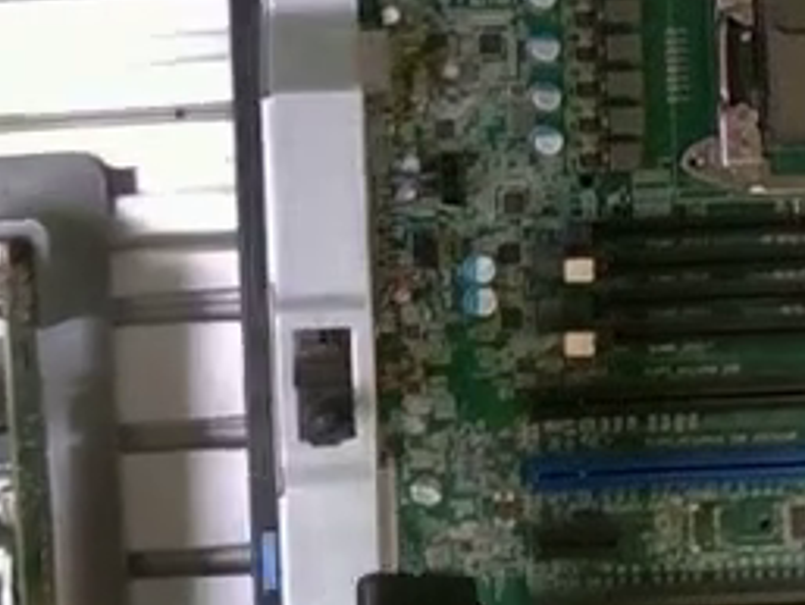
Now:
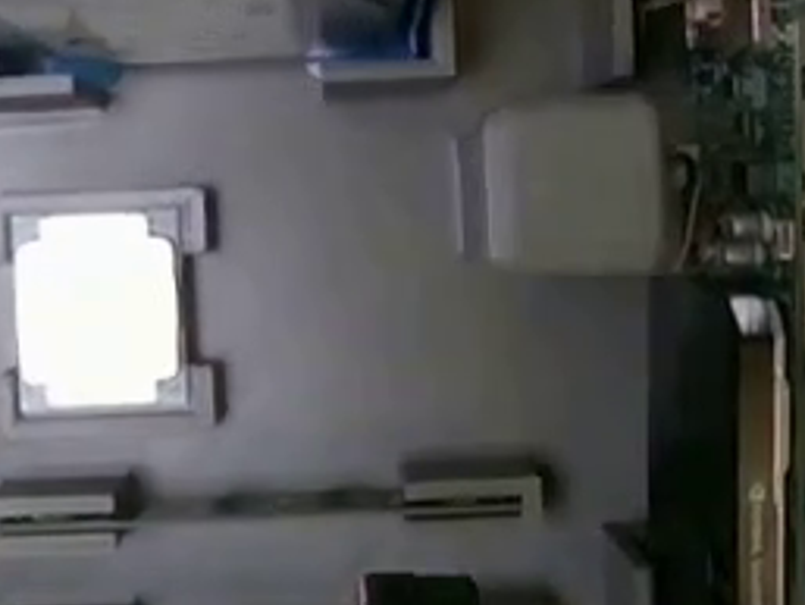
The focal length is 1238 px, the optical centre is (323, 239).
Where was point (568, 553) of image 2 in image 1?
out of view
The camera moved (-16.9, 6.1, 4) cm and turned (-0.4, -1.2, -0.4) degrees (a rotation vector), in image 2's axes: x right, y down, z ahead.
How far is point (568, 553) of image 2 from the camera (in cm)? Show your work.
In image 1: out of view, so can't triangulate
Depth by eye ≈ 33.7 cm
